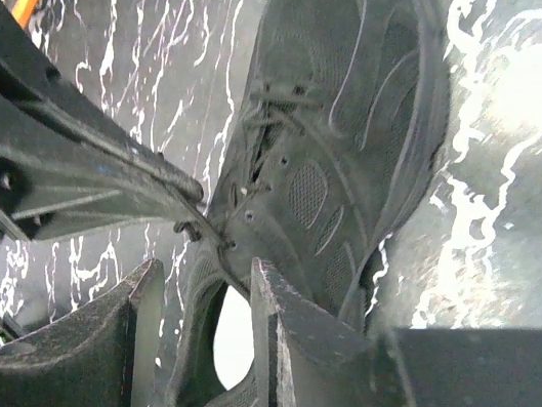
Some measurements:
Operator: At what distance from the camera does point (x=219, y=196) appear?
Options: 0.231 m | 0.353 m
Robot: 0.231 m
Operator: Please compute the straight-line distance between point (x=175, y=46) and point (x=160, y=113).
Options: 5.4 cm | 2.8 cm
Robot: 5.4 cm
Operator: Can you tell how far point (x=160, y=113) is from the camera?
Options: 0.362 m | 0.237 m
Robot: 0.362 m
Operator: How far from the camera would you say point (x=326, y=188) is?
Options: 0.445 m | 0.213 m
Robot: 0.213 m
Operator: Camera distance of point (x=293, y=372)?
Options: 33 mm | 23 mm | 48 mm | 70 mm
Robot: 70 mm
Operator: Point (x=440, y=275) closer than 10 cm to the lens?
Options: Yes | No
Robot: No
